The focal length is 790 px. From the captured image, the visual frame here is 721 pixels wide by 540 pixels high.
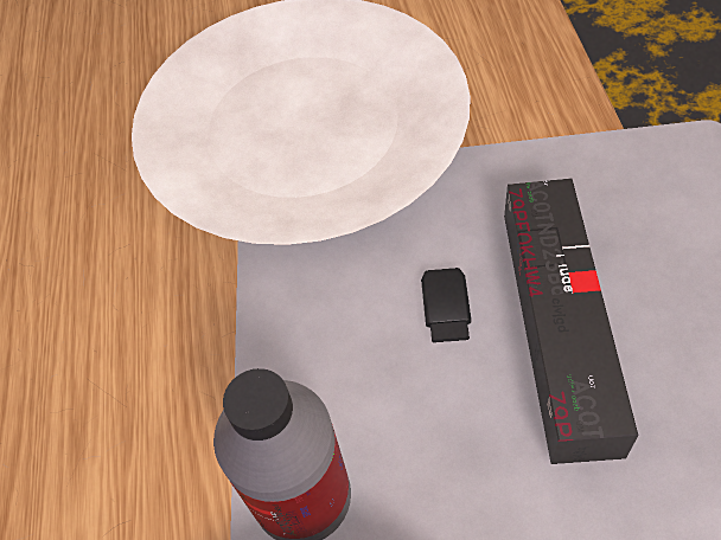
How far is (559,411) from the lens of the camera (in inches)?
17.48

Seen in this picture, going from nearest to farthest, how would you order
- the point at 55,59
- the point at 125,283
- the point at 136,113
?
1. the point at 125,283
2. the point at 136,113
3. the point at 55,59

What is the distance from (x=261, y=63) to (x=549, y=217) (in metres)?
0.298

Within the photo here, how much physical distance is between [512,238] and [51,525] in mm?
345

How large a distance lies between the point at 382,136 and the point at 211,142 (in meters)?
0.137

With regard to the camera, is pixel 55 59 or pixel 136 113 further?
pixel 55 59

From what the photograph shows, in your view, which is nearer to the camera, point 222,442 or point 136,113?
point 222,442

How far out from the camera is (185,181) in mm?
598

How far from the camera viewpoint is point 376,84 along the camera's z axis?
651mm

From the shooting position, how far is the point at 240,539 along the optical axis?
1.501ft

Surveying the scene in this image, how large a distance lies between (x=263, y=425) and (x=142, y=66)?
17.97 inches

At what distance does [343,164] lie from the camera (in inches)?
23.87

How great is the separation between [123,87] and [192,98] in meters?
0.077

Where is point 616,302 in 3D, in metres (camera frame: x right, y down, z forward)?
(0.169, 0.022, 0.523)

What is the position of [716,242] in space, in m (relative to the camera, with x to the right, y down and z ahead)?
(0.243, -0.019, 0.542)

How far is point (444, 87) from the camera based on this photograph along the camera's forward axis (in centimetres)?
62.4

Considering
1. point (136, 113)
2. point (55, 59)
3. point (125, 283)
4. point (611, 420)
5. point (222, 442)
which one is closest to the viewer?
point (222, 442)

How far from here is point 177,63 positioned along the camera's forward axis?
0.665 m

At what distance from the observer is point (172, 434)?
500mm

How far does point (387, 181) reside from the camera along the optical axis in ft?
1.914

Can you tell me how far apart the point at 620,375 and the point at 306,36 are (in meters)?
0.402

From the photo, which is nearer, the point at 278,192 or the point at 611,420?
the point at 611,420

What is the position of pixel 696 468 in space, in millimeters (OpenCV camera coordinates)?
(194, 115, 457)
